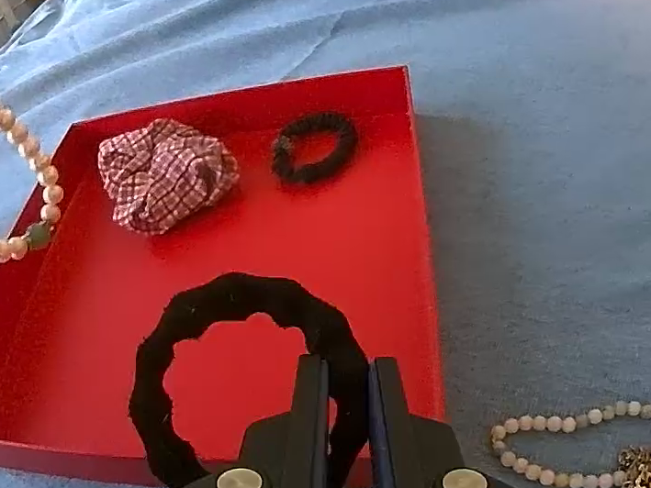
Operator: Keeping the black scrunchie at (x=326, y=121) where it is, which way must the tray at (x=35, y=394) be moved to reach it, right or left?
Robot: right
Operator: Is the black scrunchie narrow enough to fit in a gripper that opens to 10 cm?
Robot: yes
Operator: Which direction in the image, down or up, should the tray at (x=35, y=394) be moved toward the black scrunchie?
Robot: up
